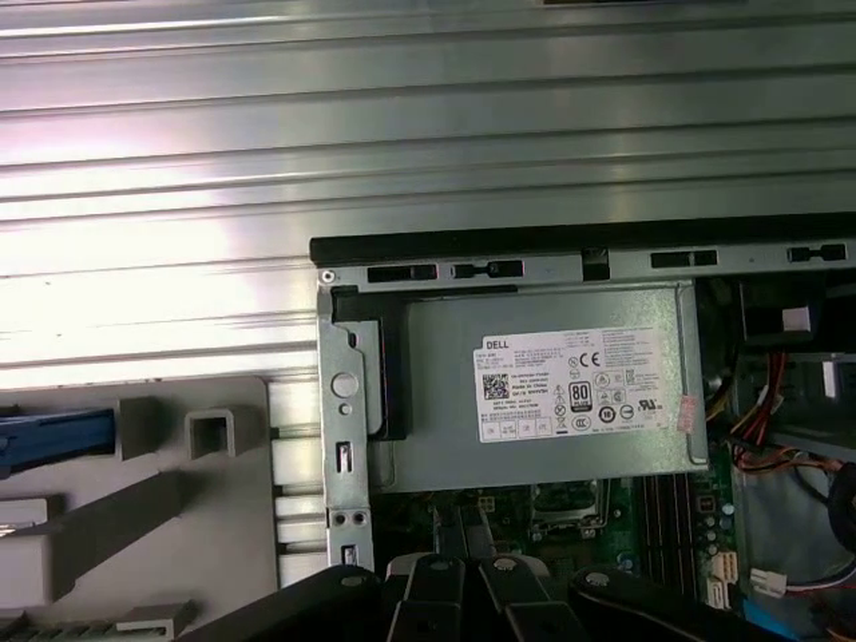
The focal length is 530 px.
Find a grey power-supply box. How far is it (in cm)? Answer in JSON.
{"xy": [549, 388], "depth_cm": 21.4}
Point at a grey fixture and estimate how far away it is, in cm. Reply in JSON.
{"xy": [161, 515], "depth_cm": 33.3}
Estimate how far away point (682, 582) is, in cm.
34.5
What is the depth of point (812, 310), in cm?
22.0
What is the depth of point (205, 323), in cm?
37.2
